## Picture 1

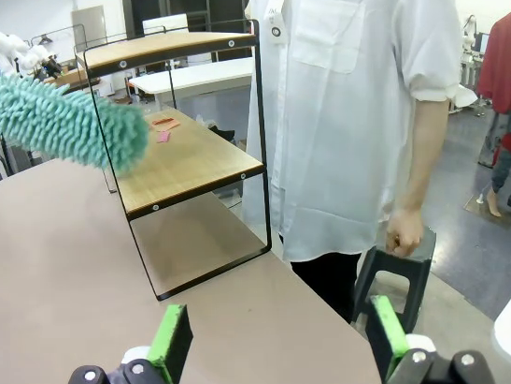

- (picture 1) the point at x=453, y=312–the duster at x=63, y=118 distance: 61.8 inches.
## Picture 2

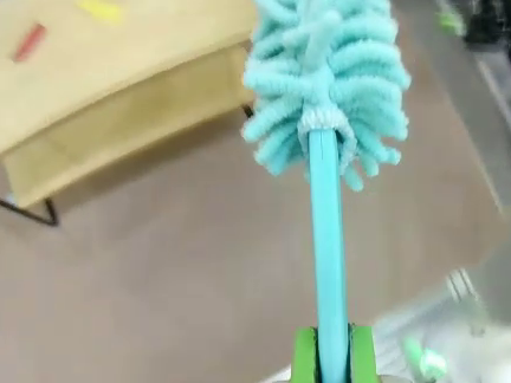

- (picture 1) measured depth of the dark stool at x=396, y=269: 46.9 inches.
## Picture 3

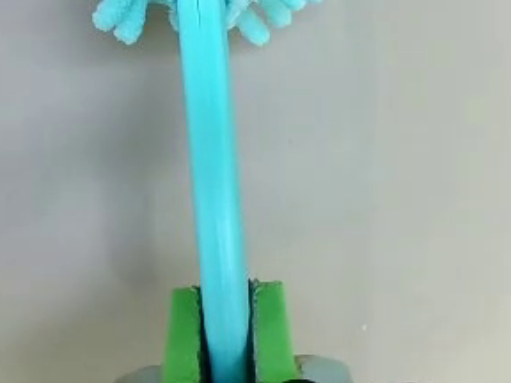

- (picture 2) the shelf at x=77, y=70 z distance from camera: 16.0 inches.
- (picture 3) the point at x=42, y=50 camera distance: 8.2 inches.
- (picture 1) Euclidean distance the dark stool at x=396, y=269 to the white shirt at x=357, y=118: 32.8 inches.
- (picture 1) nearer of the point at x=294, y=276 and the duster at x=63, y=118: The duster at x=63, y=118.
